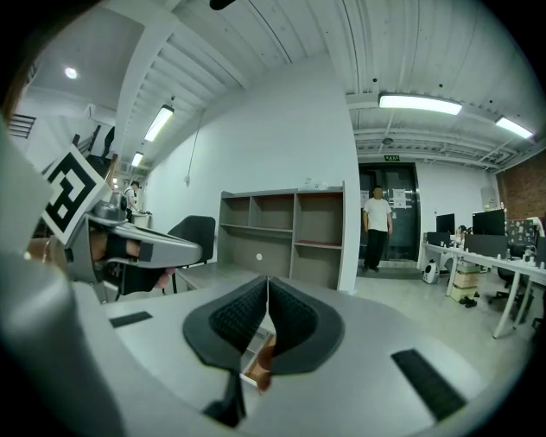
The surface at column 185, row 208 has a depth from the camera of 1595 millimetres.
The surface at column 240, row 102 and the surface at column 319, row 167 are 1318 millimetres apart.
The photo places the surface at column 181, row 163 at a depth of 1791 millimetres.
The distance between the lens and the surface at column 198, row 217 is 928 millimetres.
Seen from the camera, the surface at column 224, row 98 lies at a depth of 1385 millimetres.
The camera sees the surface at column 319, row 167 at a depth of 763 millimetres.
